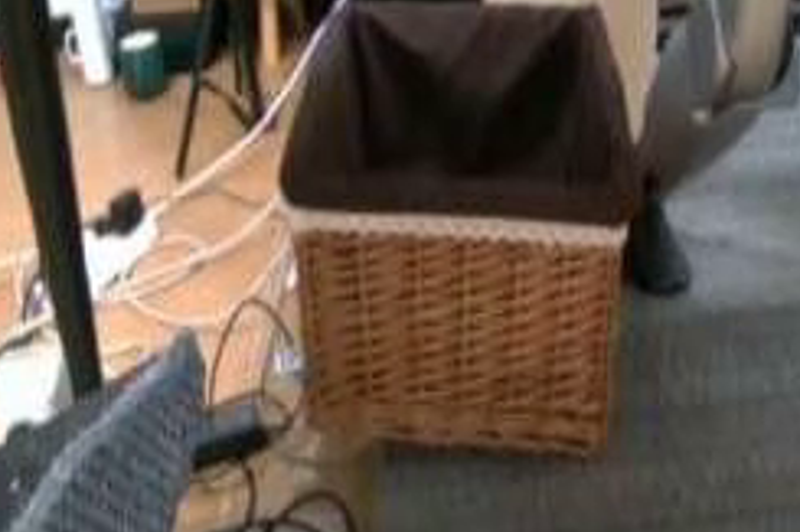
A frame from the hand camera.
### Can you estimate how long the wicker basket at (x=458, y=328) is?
around 28.5 cm

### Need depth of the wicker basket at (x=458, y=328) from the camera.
around 96.9 cm

